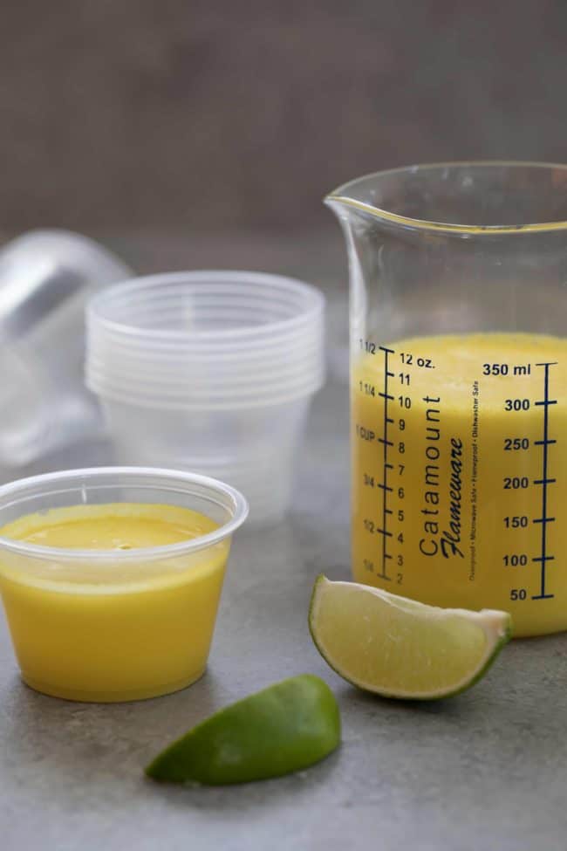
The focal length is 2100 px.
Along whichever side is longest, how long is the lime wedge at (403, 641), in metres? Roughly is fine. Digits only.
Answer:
0.05
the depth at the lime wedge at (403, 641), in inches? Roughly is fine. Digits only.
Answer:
23
